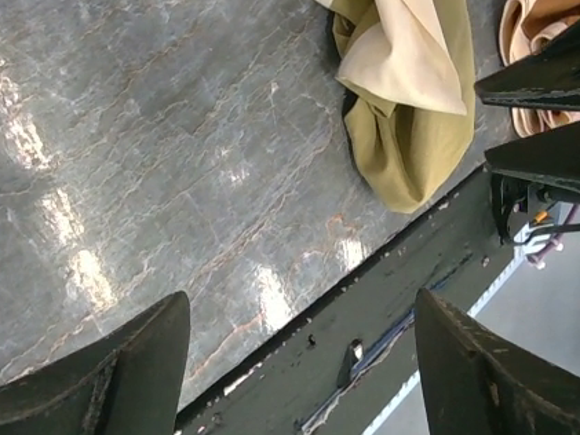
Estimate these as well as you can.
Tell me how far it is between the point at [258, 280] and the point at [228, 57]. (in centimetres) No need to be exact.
The distance is about 11 cm.
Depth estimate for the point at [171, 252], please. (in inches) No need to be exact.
I'd estimate 9 in.
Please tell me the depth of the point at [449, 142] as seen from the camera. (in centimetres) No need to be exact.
30 cm or so.
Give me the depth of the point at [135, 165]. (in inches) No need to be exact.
About 8 in from the camera.
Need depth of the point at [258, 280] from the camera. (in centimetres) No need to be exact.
Roughly 28 cm.
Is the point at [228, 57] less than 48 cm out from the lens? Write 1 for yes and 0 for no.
1
